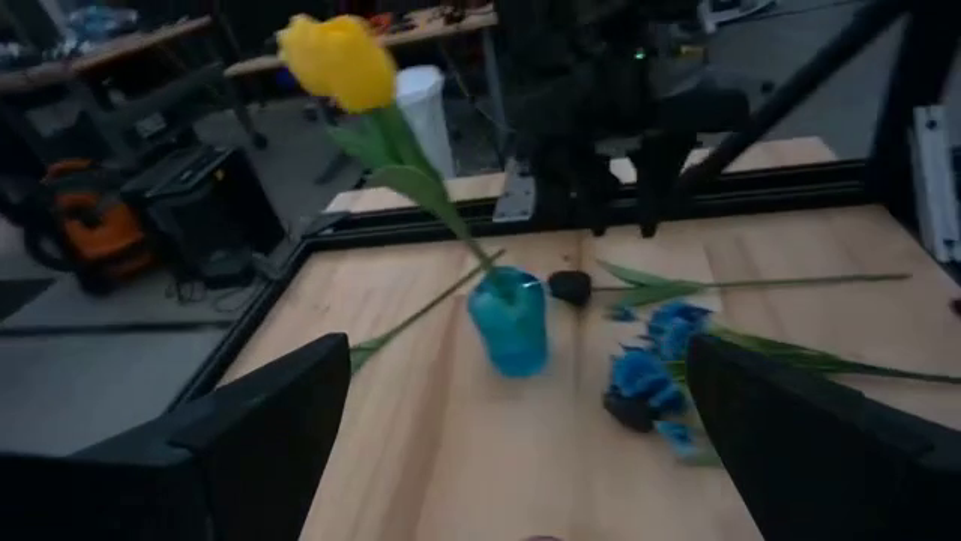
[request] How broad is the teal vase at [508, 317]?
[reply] 6.2 centimeters
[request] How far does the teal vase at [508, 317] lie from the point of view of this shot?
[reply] 40.5 centimeters
